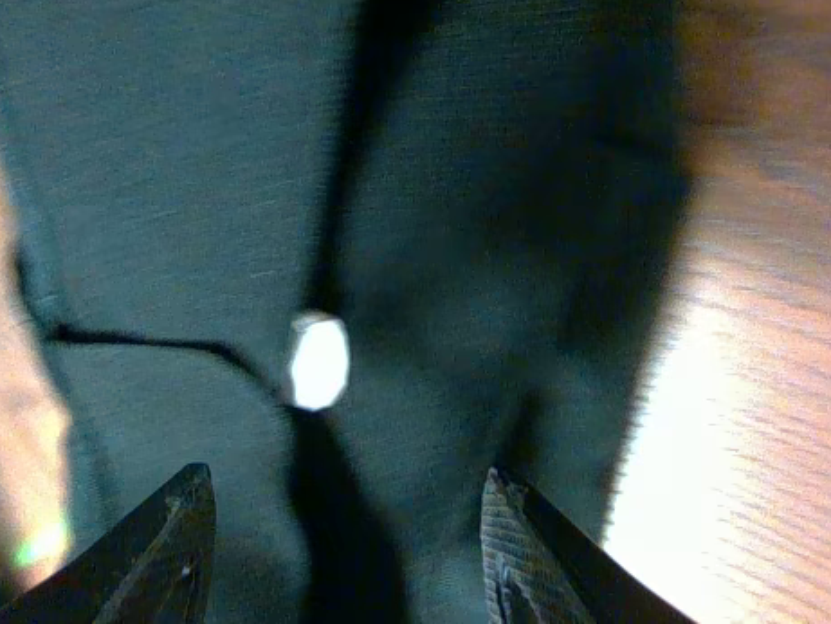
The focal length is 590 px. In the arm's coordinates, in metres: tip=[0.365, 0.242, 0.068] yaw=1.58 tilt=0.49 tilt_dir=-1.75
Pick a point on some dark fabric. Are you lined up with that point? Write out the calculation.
Dark fabric: at (548, 275)
Going straight down, the gripper lands at: (467, 361)
Gap right in the picture ≈ 0.016 m
Gap up in the picture ≈ 0.023 m
Picture right, in the arm's axes = (cos(yaw), sin(yaw)) = (cos(1.58), sin(1.58)) = (-0.009, 1.000)
Picture up, in the arm's axes = (-sin(yaw), cos(yaw)) = (-1.000, -0.009)
Move = gap right × picture right + gap up × picture up = 0.016 × (-0.009, 1.000) + 0.023 × (-1.000, -0.009) = (-0.023, 0.016) m
New position = tip + move = (0.365, 0.242) + (-0.023, 0.016) = (0.342, 0.258) m
Distance to move = √((-0.023)² + 0.016²) = 0.028 m
Lined up (within 0.02 m)? 0.028 ≥ 0.02, so no
